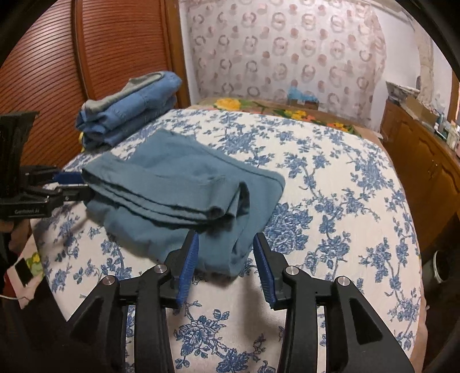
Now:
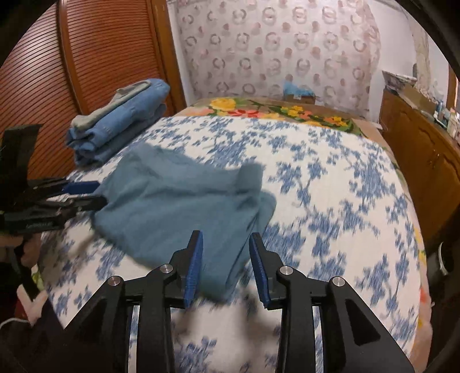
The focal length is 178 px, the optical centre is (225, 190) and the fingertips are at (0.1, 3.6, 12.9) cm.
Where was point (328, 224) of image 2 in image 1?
[333, 206]
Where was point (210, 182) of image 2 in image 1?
[222, 165]
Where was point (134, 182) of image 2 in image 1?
[145, 165]
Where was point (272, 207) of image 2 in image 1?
[281, 187]
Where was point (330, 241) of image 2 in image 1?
[335, 221]
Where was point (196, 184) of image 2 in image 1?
[208, 167]
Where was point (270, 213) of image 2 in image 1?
[279, 193]
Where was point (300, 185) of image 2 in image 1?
[305, 172]
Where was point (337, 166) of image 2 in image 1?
[339, 160]
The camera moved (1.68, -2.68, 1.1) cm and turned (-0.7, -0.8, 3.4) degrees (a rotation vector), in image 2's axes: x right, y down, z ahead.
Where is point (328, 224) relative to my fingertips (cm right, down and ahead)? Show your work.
Match in image 1: (333, 206)
Lens distortion: too large to triangulate
Depth by eye: about 16.0 cm
Right of the camera: about 10.8 cm
Down from the camera: about 3.6 cm
Offset = (right, down, depth) - fingertips = (10.8, 3.6, 16.0) - (0.1, 3.6, 12.9) = (10.7, 0.0, 3.1) cm
Between the fingers? no
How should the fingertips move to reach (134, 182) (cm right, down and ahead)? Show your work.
Match in image 1: (145, 165)
Lens distortion: too large to triangulate
Depth by eye: about 20.6 cm
Right of the camera: about -11.5 cm
Down from the camera: about -1.0 cm
Offset = (right, down, depth) - fingertips = (-11.5, -1.0, 20.6) - (0.1, 3.6, 12.9) = (-11.6, -4.6, 7.7) cm
Between the fingers? no
